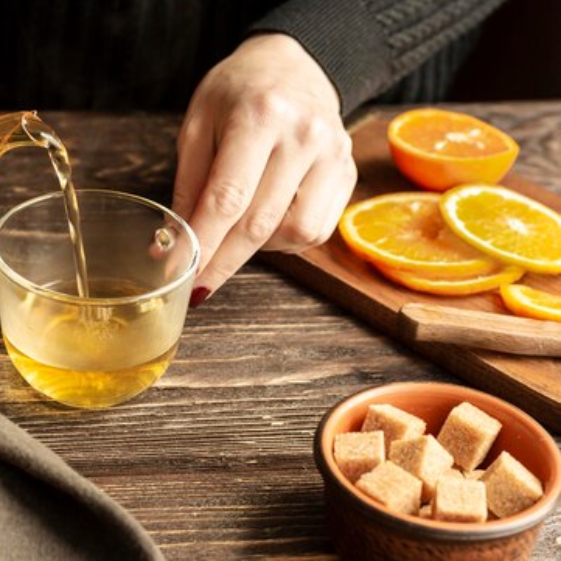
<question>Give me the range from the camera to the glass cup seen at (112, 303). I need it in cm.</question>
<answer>Depth: 75.8 cm.</answer>
